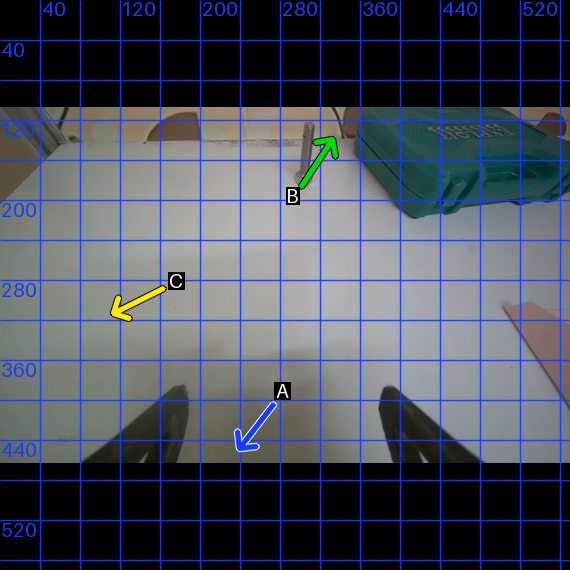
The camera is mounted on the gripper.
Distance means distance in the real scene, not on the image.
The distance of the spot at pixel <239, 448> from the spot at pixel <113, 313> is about 14.0 centimetres.
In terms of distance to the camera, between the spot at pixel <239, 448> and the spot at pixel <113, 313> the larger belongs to the spot at pixel <113, 313>.
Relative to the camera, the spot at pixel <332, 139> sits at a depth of 39.8 centimetres.
